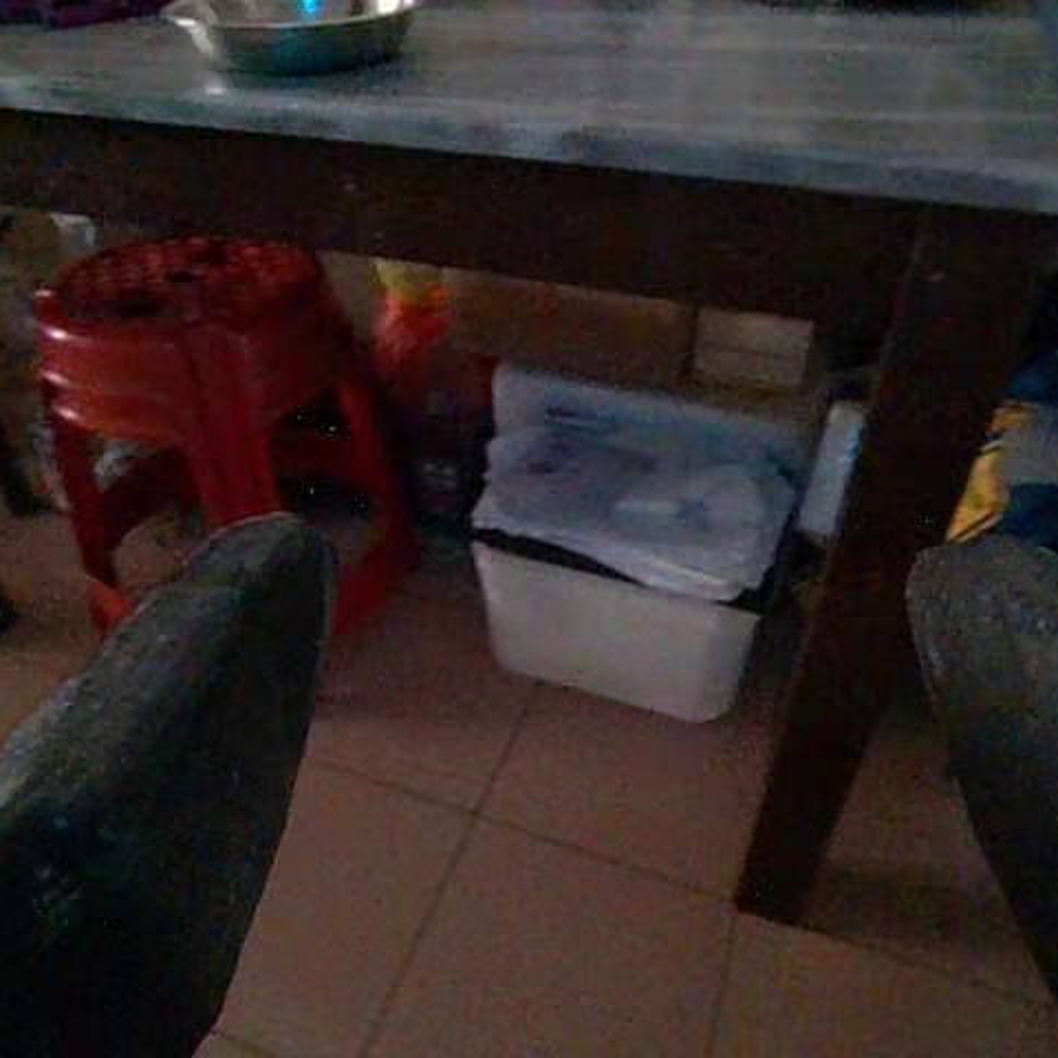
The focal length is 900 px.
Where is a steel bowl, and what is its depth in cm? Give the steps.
Pixel: (285, 38)
Endpoints: (190, 37), (404, 37)
Size in the image = 404 - 190 = 214 px
Physical size ~ 12.7 cm
Depth = focal length * physical size / size in the image = 900 * 12.7 / 214 = 53.4 cm
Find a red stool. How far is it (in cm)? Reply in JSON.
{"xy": [186, 347], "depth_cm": 82.7}
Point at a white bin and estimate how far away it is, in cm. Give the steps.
Pixel: (631, 644)
Endpoints: (488, 607), (742, 672)
Size in the image = sqrt((742 - 488)**2 + (672 - 607)**2) = 262 px
Physical size ~ 28.7 cm
Depth = focal length * physical size / size in the image = 900 * 28.7 / 262 = 98.6 cm
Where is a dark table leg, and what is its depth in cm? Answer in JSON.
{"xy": [951, 358], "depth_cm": 45.8}
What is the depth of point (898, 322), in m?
0.46
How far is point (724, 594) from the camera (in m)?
0.85
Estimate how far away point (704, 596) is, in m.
0.86
